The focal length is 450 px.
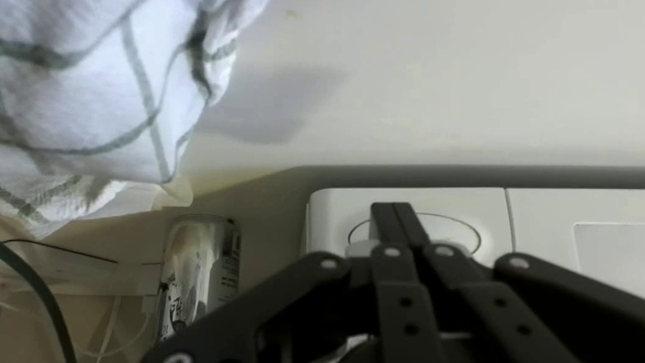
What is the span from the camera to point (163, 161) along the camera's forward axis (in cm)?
14.7

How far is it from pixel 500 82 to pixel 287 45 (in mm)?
84

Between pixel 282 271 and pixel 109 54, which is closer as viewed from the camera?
pixel 109 54

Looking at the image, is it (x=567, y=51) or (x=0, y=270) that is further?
(x=0, y=270)

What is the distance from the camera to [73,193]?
7.72 inches

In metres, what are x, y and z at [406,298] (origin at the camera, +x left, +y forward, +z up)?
(-0.018, 0.099, -0.025)

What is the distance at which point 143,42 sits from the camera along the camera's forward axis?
100 millimetres

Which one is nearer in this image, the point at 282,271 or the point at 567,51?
the point at 282,271

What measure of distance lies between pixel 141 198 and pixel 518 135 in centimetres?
18.3

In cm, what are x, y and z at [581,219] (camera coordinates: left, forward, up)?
(-13.3, 23.8, -2.0)

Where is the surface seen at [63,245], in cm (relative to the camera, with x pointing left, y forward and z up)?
(22.2, 37.9, -5.5)

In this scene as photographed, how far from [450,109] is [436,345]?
0.13 m

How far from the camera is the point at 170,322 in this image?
0.925 ft

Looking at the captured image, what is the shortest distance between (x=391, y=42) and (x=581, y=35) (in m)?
0.06

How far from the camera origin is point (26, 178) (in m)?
0.18

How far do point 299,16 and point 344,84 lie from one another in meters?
0.04

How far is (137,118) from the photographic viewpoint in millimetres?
116

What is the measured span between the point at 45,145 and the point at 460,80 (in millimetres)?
142

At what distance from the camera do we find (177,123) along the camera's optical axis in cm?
14.8

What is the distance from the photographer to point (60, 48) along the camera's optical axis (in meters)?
0.08

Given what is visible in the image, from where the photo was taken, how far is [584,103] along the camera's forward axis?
192 mm

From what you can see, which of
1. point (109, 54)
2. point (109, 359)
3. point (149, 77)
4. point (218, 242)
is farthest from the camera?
point (109, 359)

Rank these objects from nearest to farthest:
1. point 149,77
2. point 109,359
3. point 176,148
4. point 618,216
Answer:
1. point 149,77
2. point 176,148
3. point 618,216
4. point 109,359
